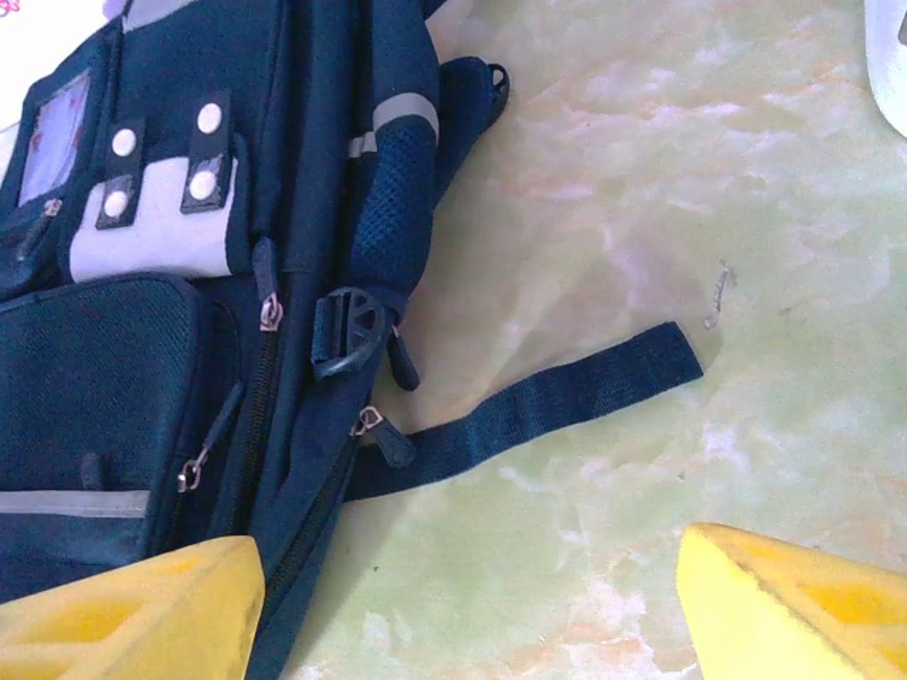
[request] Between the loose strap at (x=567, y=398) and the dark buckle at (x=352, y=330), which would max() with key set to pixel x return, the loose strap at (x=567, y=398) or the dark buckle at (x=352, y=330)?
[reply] the loose strap
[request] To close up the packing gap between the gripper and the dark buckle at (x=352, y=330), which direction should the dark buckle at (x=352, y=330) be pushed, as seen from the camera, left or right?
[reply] right
